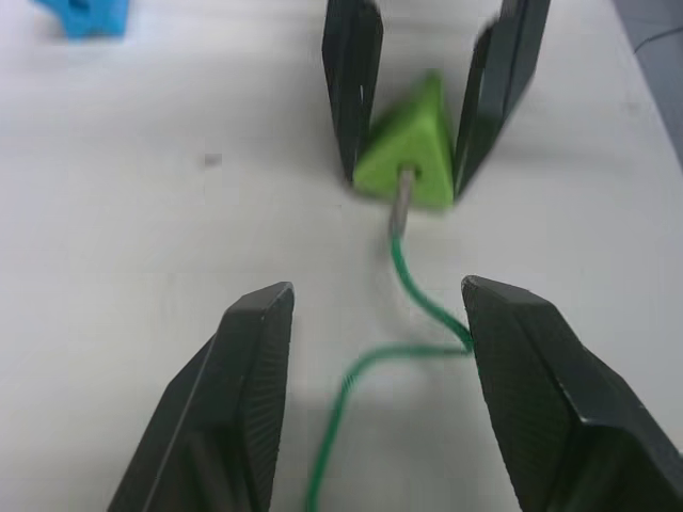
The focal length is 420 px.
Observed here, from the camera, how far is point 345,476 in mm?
97

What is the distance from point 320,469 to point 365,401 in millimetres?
19

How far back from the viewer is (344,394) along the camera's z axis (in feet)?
0.347

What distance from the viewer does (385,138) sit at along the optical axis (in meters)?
0.125

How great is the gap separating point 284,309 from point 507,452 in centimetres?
4.9

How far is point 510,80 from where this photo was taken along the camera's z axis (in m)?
0.112

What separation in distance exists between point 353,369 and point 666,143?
140 mm

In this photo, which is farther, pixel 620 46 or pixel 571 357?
pixel 620 46

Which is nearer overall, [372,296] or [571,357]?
[571,357]

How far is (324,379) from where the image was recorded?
0.107 meters

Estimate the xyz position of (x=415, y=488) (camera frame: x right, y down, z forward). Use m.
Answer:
(0.016, 0.052, 0.093)

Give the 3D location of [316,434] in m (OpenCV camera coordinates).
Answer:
(-0.006, 0.043, 0.101)

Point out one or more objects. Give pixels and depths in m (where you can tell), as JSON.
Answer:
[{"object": "green lace", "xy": [367, 367]}, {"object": "light green block", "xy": [404, 150], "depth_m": 0.121}, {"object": "blue block", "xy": [84, 15]}, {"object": "pale worktop", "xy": [138, 224]}]

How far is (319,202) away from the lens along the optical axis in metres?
0.137

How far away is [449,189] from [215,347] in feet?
0.282

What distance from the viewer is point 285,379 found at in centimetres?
8.5

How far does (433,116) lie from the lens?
12.2cm

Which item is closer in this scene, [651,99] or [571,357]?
[571,357]
